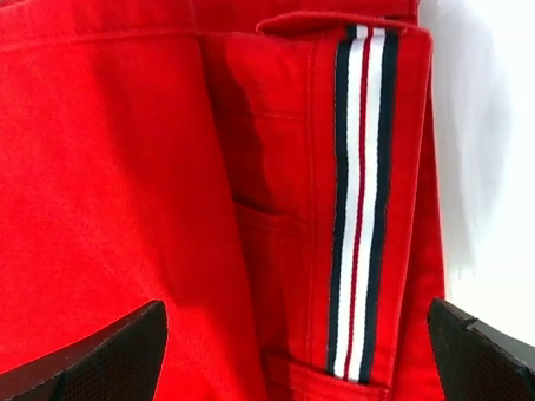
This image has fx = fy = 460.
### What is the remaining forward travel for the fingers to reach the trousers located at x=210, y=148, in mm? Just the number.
53

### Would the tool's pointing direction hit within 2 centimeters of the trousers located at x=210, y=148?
No.

